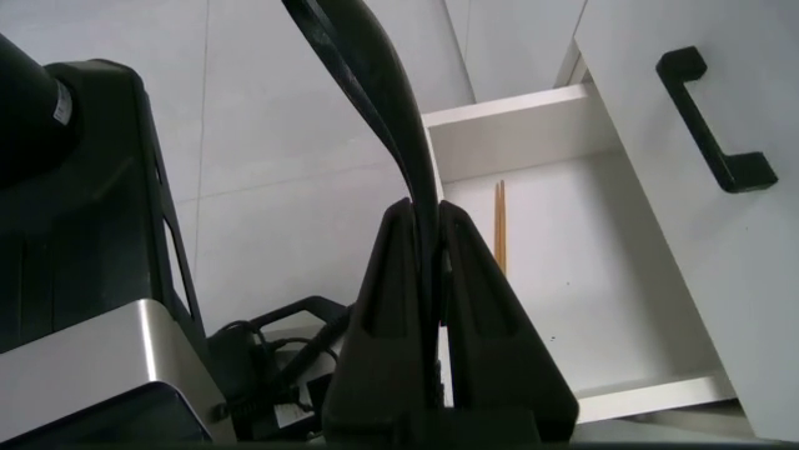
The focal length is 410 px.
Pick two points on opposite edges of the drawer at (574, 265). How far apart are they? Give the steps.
Physical size ≈ 31.0 cm
Edge pixels: (498, 100), (642, 411)
Size in pixels = sqrt((642 - 498)^2 + (411 - 100)^2) = 343 px
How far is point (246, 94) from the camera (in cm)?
116.0
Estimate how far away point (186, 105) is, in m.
1.188
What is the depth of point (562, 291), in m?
0.473
